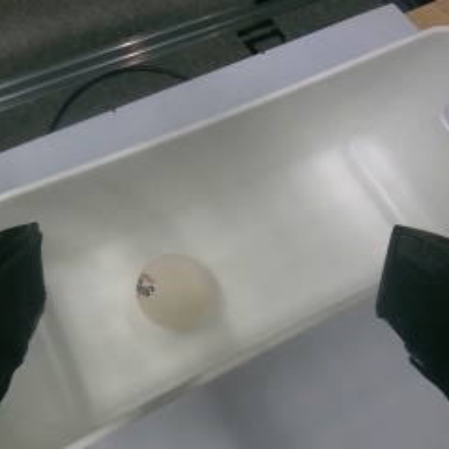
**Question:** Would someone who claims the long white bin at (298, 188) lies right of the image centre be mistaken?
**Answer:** no

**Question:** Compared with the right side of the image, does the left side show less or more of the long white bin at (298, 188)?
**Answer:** less

